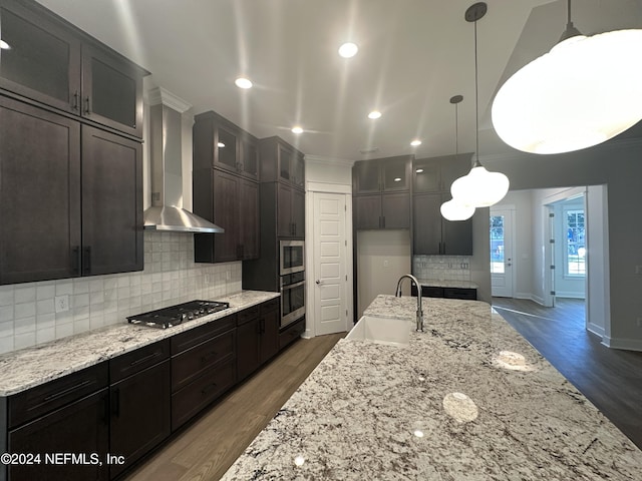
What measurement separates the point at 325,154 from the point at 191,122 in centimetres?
201

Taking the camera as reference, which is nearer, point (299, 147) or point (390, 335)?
point (390, 335)

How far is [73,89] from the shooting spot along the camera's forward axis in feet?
5.46

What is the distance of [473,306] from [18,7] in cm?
369

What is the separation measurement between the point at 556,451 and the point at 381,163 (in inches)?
166

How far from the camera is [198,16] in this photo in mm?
1582

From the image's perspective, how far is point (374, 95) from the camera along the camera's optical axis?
8.13ft

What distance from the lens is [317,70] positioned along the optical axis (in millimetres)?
2088

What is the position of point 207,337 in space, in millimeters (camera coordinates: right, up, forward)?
(-977, -831, 2295)

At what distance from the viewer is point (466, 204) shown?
1.72 meters

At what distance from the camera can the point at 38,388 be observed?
50.8 inches

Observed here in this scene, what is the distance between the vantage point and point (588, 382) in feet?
9.63

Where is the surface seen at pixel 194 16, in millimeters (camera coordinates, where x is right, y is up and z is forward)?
(-751, 1327, 1583)

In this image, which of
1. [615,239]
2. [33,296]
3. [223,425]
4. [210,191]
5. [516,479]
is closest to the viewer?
[516,479]

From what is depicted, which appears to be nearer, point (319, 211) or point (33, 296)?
point (33, 296)

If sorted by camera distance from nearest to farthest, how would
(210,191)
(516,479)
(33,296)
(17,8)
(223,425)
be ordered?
(516,479) → (17,8) → (33,296) → (223,425) → (210,191)

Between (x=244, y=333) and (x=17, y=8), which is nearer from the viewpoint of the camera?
(x=17, y=8)

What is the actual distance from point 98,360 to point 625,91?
237cm

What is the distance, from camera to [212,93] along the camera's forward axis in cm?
241

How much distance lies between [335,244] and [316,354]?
5.58 ft

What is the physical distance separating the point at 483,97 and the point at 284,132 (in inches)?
84.6

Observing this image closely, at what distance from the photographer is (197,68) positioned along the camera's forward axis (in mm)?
2062

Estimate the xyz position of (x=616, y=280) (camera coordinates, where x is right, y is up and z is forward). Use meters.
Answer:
(4.23, -0.57, 3.83)
